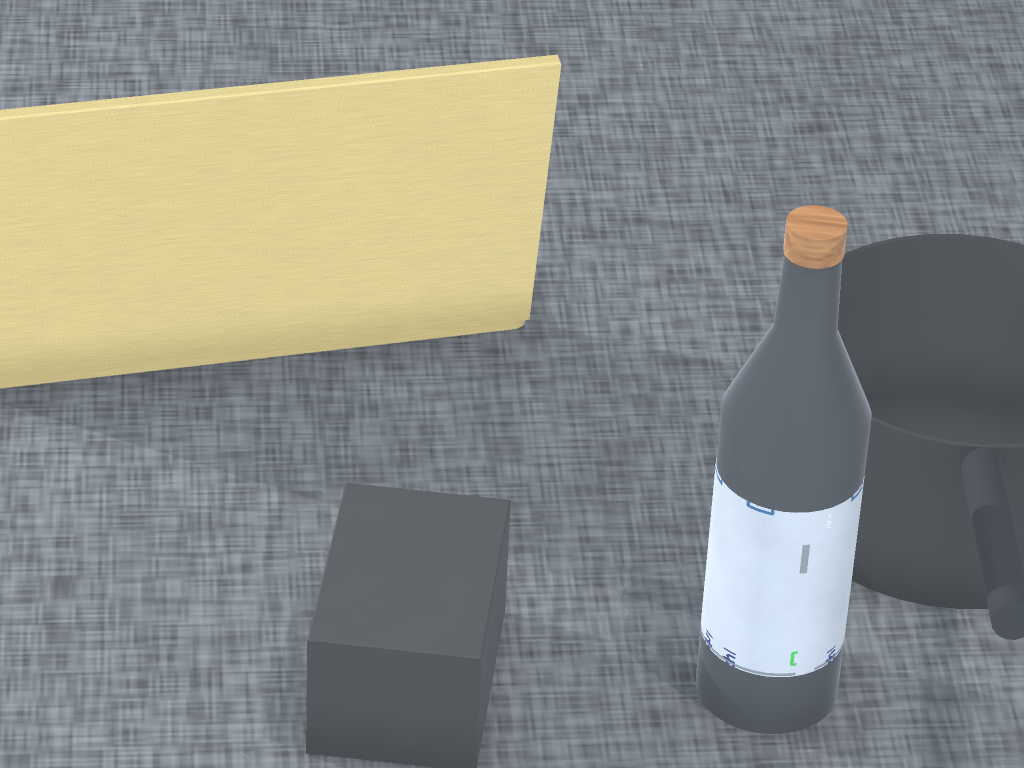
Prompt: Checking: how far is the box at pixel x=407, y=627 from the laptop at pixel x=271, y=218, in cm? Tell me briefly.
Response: Straight line: 32 cm.

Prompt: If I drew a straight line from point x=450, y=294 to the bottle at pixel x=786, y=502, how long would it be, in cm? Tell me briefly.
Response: Around 39 cm, point to point.

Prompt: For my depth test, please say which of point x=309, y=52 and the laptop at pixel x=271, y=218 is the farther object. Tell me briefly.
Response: I think point x=309, y=52.

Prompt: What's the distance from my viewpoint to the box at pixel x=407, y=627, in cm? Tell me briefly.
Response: 192 cm or so.

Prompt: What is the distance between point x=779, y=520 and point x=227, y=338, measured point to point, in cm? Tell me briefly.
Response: That's roughly 44 cm.

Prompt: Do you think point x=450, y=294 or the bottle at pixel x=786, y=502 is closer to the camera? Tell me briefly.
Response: The bottle at pixel x=786, y=502 is nearer.

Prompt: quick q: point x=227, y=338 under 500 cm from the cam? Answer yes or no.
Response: Yes.

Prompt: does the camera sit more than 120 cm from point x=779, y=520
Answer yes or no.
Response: Yes.

